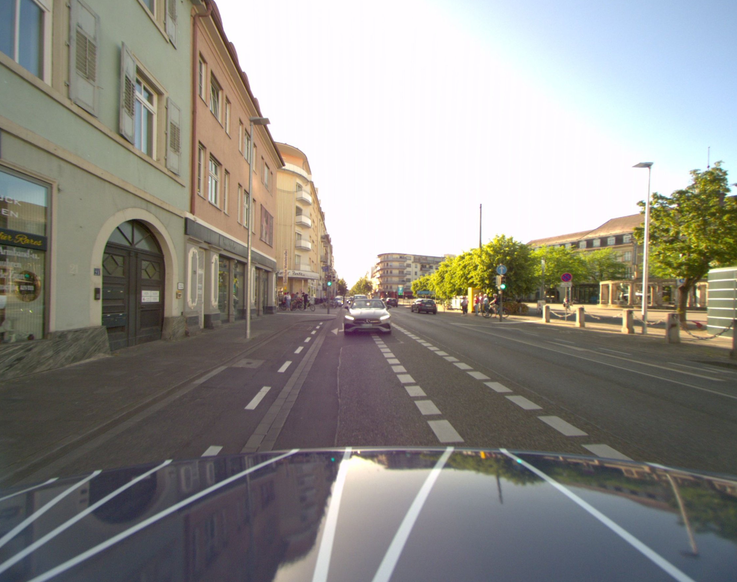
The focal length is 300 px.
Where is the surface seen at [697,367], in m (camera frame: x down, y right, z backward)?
(2.03, 8.60, -8.44)

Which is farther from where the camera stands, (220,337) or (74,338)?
(220,337)

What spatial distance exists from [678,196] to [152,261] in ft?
76.9

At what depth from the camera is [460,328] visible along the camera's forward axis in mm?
15525

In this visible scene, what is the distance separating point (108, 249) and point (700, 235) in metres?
22.3

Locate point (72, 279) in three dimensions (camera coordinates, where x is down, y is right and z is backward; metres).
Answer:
(-0.21, -5.66, -5.38)

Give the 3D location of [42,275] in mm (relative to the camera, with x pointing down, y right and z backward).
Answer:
(-263, -5577, -4778)

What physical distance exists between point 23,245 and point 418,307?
25.4 m

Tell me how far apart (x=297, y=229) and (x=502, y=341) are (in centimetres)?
3207

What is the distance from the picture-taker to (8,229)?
4785 mm

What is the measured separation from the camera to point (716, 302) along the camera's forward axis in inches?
507

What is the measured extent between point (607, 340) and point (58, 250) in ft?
58.1

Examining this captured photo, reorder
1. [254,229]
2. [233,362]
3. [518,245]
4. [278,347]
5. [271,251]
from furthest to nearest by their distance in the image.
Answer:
1. [518,245]
2. [271,251]
3. [254,229]
4. [278,347]
5. [233,362]

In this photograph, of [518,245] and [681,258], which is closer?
[681,258]

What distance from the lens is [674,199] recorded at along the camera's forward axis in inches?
633

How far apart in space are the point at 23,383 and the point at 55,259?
2134 mm

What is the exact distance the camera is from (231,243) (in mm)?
12763

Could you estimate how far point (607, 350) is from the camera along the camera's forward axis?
11.1 meters

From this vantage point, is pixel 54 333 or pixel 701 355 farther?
pixel 701 355

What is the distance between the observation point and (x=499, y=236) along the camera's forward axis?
29.2m

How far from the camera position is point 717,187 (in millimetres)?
15666

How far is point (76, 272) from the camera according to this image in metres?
5.46

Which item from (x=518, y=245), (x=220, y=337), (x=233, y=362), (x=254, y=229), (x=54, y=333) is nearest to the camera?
(x=54, y=333)
